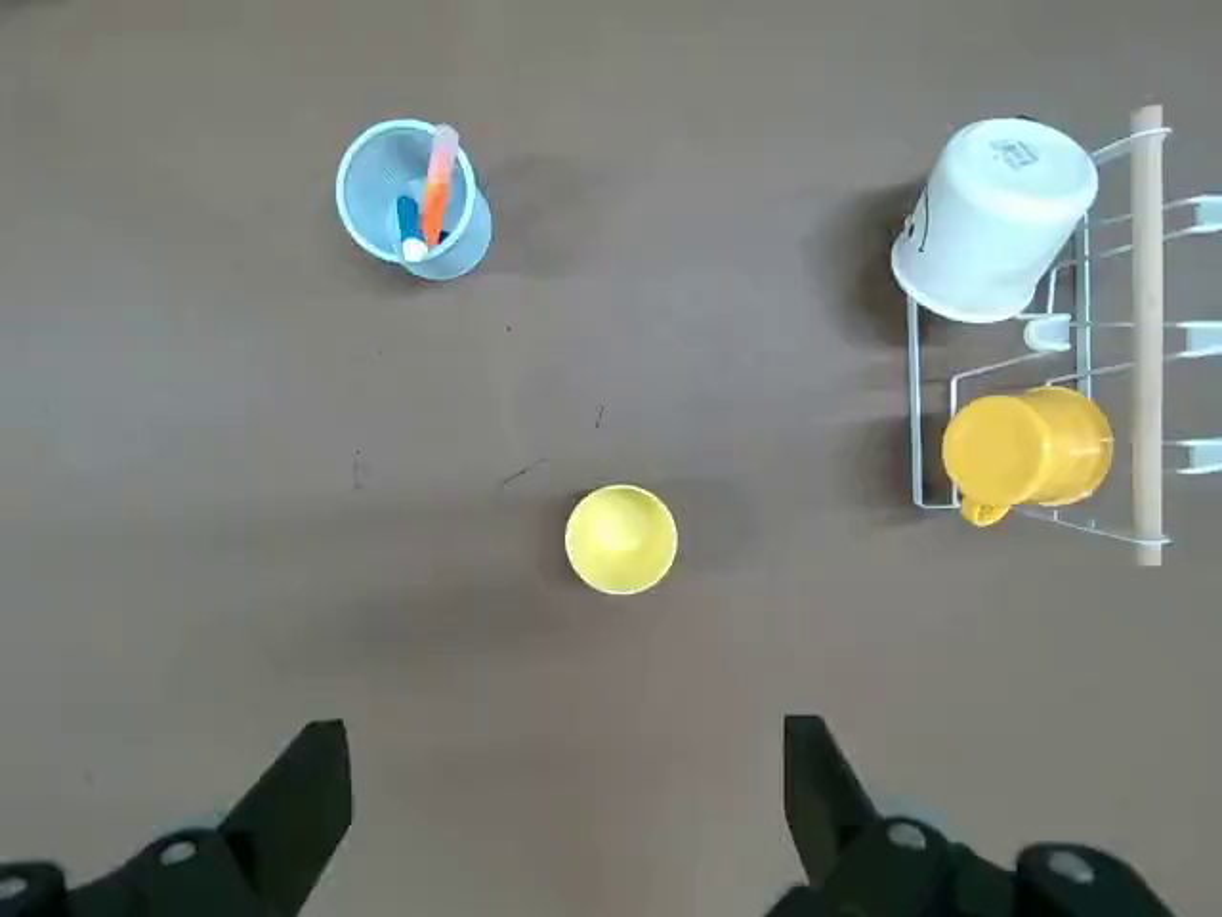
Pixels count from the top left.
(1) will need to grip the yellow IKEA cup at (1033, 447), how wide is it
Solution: 97 mm
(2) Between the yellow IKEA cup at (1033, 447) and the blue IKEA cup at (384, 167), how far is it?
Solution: 447 mm
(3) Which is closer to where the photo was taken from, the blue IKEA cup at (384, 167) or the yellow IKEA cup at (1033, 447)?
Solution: the yellow IKEA cup
